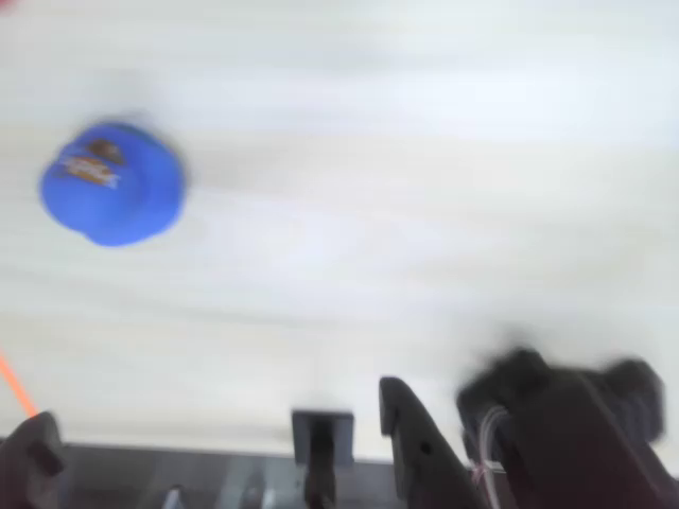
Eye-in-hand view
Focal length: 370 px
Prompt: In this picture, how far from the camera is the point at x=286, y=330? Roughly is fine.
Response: 25 cm.

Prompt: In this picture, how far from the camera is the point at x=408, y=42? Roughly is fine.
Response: 17 cm.

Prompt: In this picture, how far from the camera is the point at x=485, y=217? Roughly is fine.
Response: 20 cm.

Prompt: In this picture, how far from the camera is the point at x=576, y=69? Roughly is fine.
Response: 17 cm.

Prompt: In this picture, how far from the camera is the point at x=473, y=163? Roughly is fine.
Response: 19 cm.

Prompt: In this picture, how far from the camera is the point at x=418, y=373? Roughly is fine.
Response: 26 cm.

